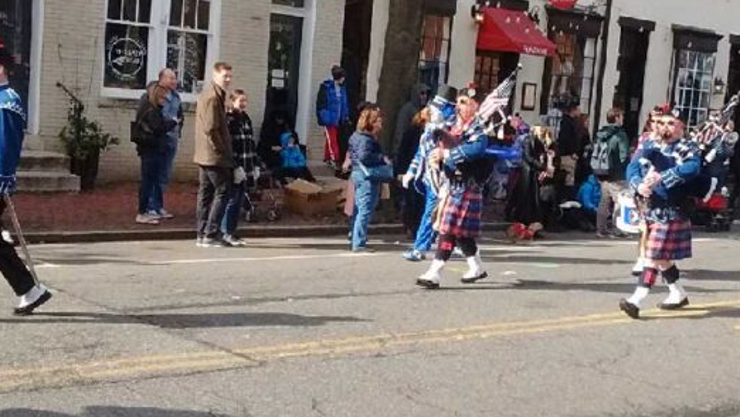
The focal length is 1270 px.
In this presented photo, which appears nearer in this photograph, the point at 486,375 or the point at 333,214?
the point at 486,375

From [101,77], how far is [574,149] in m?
7.26

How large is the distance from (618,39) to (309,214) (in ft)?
40.0

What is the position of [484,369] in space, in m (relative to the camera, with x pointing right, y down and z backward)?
(0.80, 1.12, -8.79)

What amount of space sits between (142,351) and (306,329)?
4.93ft

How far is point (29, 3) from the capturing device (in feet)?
62.1

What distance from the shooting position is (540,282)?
42.4 ft

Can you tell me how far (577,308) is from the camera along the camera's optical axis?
11479 millimetres

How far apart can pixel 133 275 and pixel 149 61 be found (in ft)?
28.7

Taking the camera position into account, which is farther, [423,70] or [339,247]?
[423,70]

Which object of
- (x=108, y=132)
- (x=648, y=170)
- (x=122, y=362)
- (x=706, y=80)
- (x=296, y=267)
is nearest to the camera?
(x=122, y=362)

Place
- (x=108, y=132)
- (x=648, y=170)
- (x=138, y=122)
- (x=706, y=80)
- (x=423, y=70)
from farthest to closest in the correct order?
(x=706, y=80) → (x=423, y=70) → (x=108, y=132) → (x=138, y=122) → (x=648, y=170)

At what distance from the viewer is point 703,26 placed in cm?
2941

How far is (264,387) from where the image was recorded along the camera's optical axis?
791 cm

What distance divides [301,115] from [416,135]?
16.2 feet

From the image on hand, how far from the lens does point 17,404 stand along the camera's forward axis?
7212mm

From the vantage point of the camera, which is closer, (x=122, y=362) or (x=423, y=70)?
(x=122, y=362)

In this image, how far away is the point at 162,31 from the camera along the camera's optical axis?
2013cm

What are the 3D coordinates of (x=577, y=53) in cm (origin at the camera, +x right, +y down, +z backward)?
(438, -327, -2657)

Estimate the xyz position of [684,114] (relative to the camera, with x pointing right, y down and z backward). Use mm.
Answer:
(7390, -2225, -29484)

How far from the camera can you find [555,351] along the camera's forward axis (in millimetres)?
9551

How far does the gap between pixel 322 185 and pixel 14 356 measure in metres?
10.0

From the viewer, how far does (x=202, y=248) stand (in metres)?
14.4
